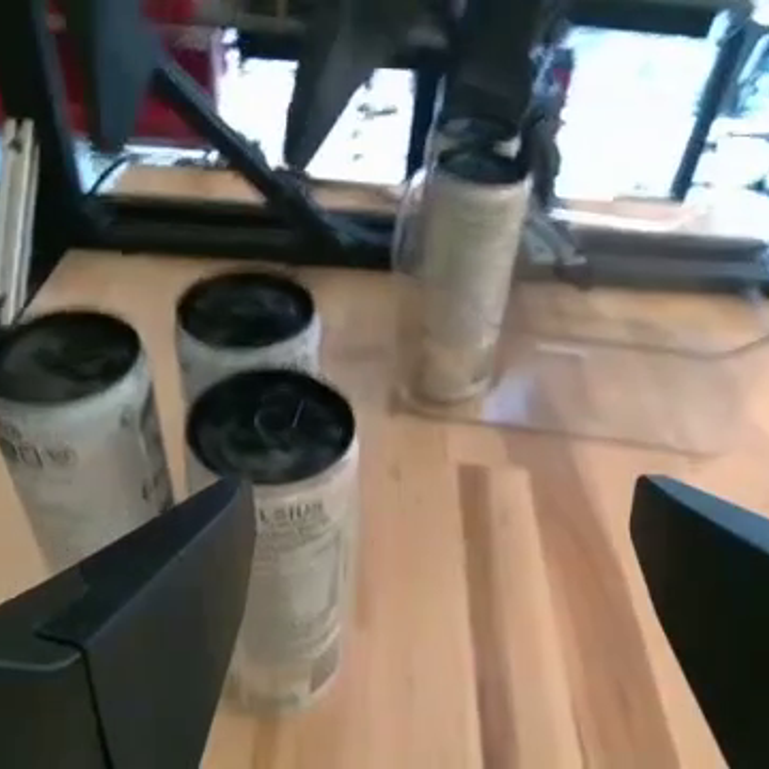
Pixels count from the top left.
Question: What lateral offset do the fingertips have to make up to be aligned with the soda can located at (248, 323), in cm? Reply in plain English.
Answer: Compared with the fingertips, the soda can located at (248, 323) sits off to the side by 6.3 centimeters left.

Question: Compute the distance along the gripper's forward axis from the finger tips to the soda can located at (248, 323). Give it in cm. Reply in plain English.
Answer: For the fingertips to be even with the soda can located at (248, 323), the arm must advance 15.9 centimeters.

